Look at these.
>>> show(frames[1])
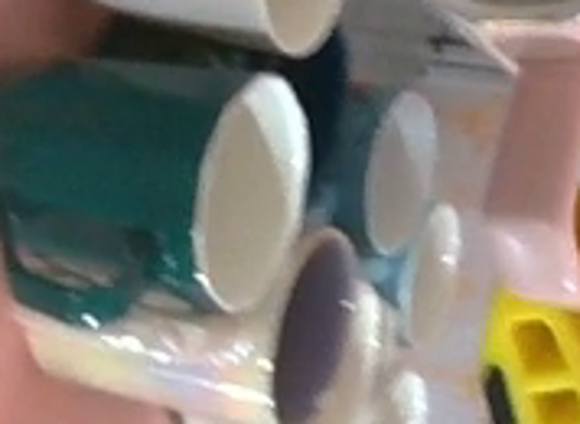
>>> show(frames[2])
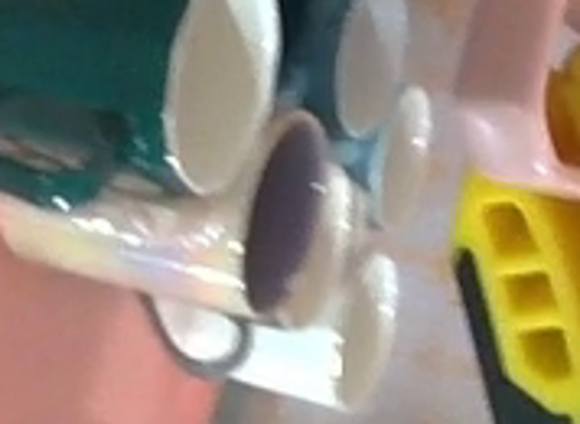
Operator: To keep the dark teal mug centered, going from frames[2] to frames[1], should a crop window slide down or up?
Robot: down
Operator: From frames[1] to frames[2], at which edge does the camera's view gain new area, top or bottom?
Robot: bottom
